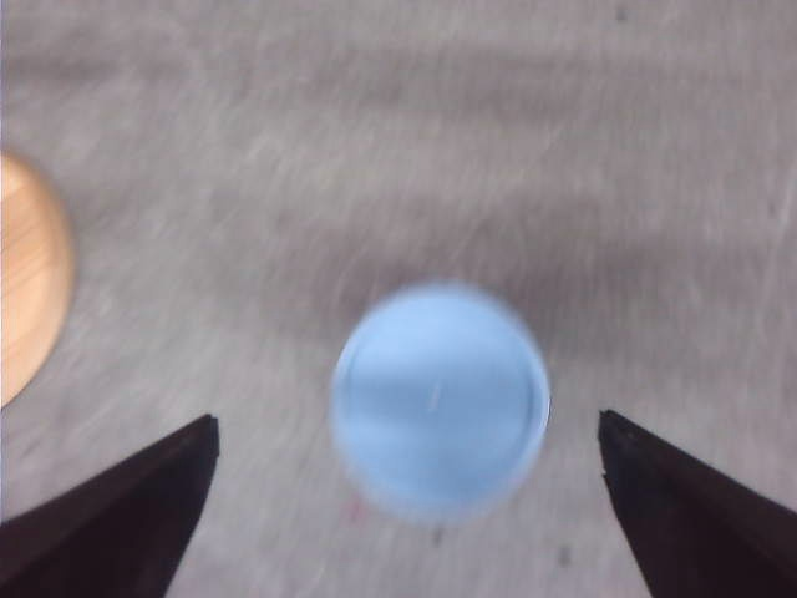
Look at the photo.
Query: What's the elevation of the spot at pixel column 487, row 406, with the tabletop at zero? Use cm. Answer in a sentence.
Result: Its height is 10.8 cm.
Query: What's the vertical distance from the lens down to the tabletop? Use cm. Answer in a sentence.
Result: The camera is at 25.8 cm.
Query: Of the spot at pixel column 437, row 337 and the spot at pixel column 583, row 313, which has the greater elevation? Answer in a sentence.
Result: The spot at pixel column 437, row 337 is higher.
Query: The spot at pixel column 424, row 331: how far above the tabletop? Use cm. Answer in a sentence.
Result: Its height is 10.8 cm.
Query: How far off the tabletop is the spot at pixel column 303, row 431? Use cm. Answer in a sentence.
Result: Its height is 0.0 cm.
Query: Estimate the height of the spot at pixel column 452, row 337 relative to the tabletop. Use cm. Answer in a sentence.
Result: It's 10.8 cm up.
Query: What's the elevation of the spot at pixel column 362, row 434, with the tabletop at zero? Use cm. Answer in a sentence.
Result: It's 10.8 cm up.
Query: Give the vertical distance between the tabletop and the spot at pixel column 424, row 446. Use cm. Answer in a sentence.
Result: It's 10.8 cm up.
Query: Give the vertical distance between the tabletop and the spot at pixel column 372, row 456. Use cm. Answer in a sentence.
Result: Its height is 10.8 cm.
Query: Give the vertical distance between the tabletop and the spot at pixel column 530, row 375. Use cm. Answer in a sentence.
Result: Its height is 10.8 cm.
